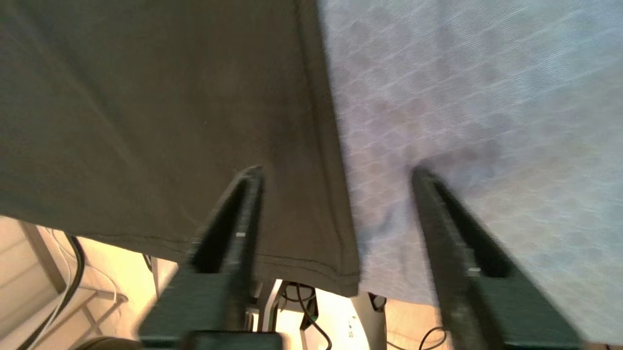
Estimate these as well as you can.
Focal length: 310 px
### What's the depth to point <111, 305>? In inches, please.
52.9

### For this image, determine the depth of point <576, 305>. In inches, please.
5.3

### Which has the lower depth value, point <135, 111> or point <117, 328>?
point <135, 111>

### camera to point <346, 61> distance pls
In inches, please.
4.3

